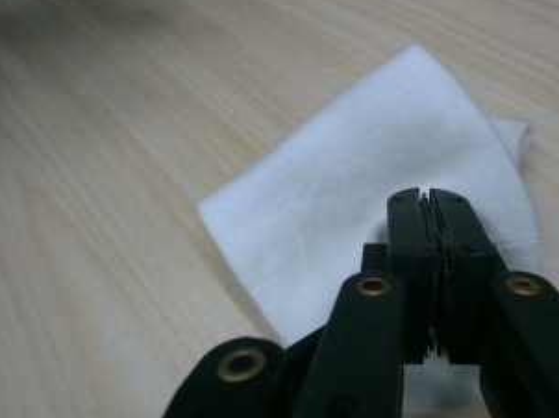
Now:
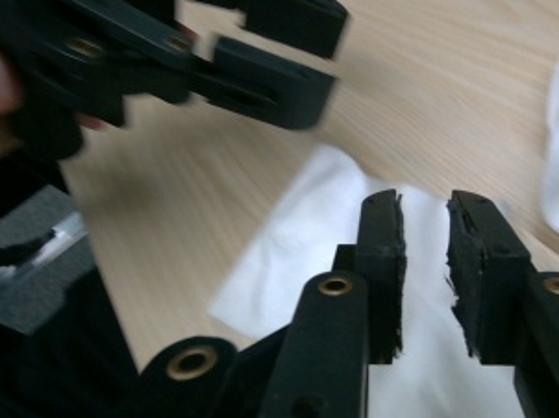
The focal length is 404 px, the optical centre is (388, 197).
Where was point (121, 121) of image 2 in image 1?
moved
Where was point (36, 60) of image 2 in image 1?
moved
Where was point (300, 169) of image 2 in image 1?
[83, 90]
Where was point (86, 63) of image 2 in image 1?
moved
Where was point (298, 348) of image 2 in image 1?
on the gripper
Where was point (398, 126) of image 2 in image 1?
[199, 45]
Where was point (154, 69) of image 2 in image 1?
moved
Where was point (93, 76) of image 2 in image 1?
moved
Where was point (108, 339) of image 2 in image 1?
out of view
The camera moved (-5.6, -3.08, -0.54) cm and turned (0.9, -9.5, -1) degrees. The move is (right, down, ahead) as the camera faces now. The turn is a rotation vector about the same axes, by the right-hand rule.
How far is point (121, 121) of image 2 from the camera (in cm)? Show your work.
Same point in image 1: it moved, so can't triangulate
Depth by eye ≈ 12.3 cm
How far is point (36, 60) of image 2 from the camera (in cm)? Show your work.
Same point in image 1: it moved, so can't triangulate
Depth by eye ≈ 10.3 cm
